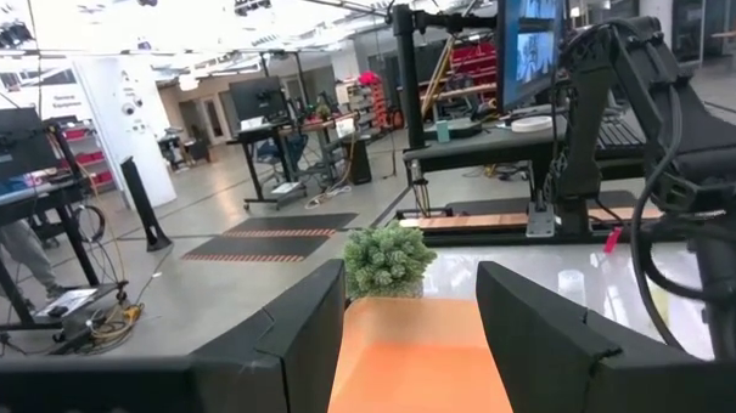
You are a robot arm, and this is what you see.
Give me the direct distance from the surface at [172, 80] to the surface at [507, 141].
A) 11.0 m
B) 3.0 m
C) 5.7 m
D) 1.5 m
C
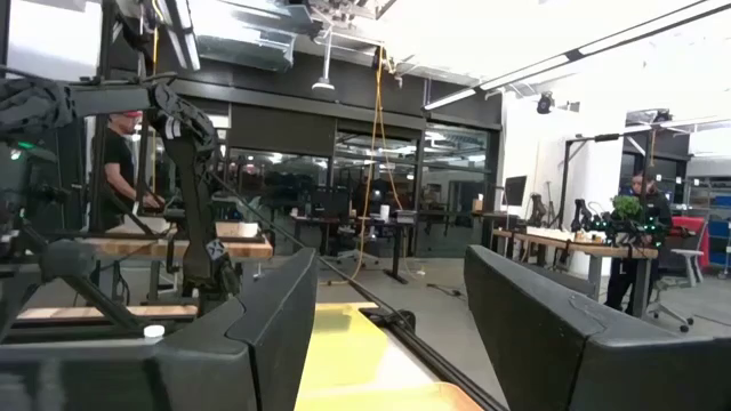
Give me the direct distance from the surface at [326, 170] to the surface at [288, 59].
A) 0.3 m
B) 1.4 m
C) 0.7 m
B
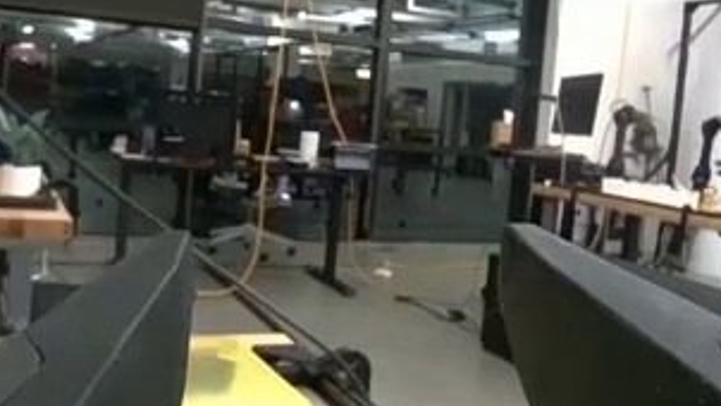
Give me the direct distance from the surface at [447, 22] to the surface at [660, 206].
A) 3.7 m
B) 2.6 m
B
